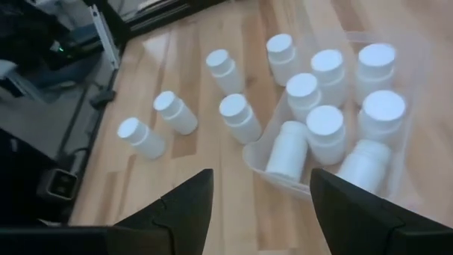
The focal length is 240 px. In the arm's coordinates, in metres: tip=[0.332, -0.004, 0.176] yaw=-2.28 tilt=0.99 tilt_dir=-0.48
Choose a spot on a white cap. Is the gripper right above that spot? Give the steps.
White cap: at (377, 55)
Where the gripper would land: (308, 247)
Gap right in the image: about 0.108 m
Gap up in the image: about 0.172 m
Image right, in the arm's axes = (cos(yaw), sin(yaw)) = (cos(-2.28), sin(-2.28)) = (-0.651, -0.759)
Image up, in the arm's axes = (-sin(yaw), cos(yaw)) = (0.759, -0.651)
Move = gap right * image right + gap up * image up = 0.108 * (-0.651, -0.759) + 0.172 * (0.759, -0.651) = (0.060, -0.194) m
Target = tip + move = (0.332, -0.004) + (0.060, -0.194) = (0.392, -0.198) m
Length of the move = sqrt(0.060^2 + (-0.194)^2) = 0.203 m
Lined up (within 0.02 m)? 0.203 >= 0.02, so no
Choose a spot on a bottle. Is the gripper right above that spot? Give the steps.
Bottle: at (172, 108)
Where the gripper would land: (308, 247)
Gap right in the image: about -0.159 m
Gap up in the image: about 0.185 m
Image right, in the arm's axes = (cos(yaw), sin(yaw)) = (cos(-2.28), sin(-2.28)) = (-0.651, -0.759)
Image up, in the arm's axes = (-sin(yaw), cos(yaw)) = (0.759, -0.651)
Move = gap right * image right + gap up * image up = -0.159 * (-0.651, -0.759) + 0.185 * (0.759, -0.651) = (0.244, 0.000) m
Target = tip + move = (0.332, -0.004) + (0.244, 0.000) = (0.576, -0.004) m
Length of the move = sqrt(0.244^2 + 0.000^2) = 0.244 m
Lined up (within 0.02 m)? 0.244 >= 0.02, so no
